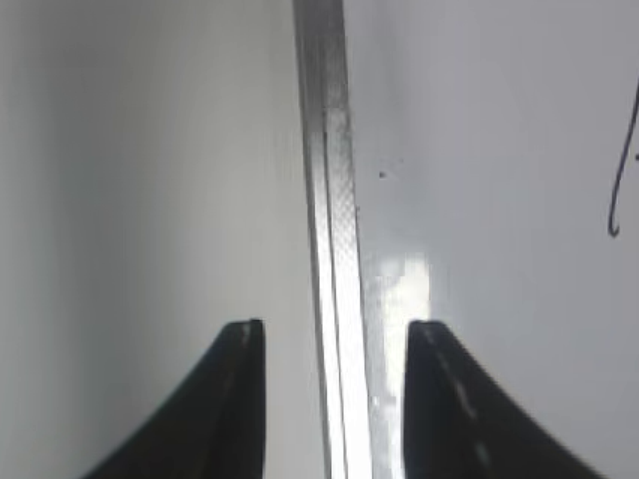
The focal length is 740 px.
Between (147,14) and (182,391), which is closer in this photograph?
(182,391)

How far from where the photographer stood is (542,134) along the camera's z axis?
292mm

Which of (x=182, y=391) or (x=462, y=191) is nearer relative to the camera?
(x=182, y=391)

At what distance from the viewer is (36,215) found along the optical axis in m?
0.292

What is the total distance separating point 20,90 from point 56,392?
12.2 cm

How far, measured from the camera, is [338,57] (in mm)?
284

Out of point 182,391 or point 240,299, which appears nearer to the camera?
point 182,391

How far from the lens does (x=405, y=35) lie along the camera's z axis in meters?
0.283

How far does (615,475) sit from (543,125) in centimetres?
14.8

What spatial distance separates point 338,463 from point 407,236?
9.8cm

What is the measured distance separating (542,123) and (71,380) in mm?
215

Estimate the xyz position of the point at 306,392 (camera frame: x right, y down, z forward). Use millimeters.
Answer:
(-5, 62, 309)

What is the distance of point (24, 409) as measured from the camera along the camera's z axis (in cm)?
30.6

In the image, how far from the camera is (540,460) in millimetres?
81

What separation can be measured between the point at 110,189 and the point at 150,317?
2.13 inches

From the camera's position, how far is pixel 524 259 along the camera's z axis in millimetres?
301

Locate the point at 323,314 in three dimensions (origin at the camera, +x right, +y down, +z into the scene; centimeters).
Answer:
(0.1, 3.0, 30.2)

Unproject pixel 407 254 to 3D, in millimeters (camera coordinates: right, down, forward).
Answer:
(35, 6, 299)

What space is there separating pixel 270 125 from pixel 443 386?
20.5 centimetres

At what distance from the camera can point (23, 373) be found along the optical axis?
0.303 metres

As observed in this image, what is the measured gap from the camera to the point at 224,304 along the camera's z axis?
0.989ft
